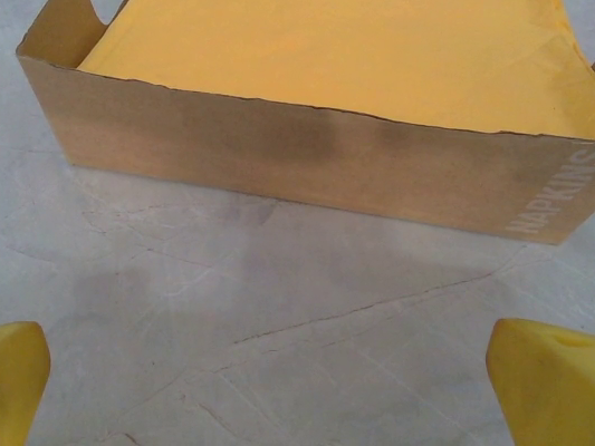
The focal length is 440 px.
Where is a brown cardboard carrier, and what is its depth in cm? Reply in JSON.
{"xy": [522, 186], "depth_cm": 14.7}
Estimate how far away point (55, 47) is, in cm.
16.5
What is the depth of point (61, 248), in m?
0.164
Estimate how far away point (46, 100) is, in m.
0.155
